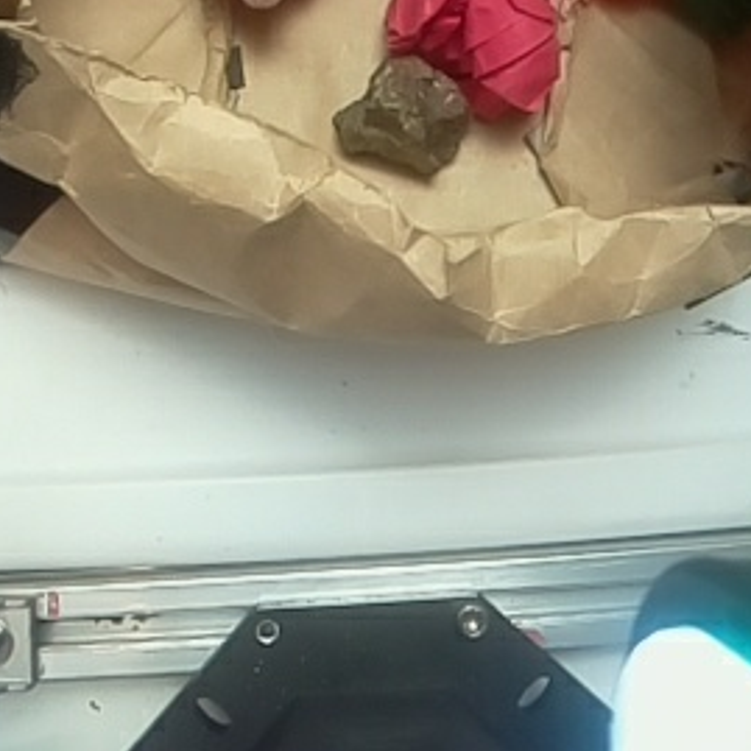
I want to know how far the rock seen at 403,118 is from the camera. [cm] Maybe 27.8 cm.
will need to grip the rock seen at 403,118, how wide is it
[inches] Roughly 1.3 in.
